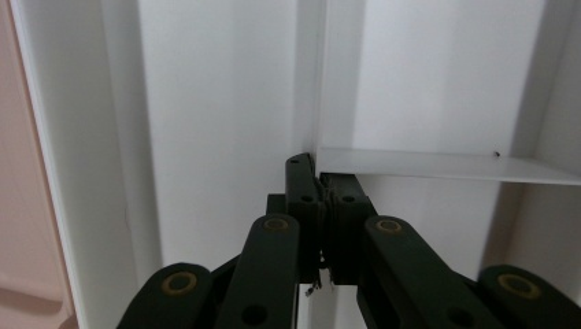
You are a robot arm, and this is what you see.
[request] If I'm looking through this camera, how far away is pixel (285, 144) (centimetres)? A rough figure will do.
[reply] 16
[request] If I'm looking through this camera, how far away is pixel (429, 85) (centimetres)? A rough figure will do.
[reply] 15
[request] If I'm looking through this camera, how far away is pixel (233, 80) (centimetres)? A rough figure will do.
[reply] 15
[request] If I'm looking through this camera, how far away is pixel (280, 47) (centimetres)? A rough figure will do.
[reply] 15
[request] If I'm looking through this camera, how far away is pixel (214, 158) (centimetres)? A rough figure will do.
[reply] 17
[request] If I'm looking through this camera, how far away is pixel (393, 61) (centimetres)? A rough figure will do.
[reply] 14
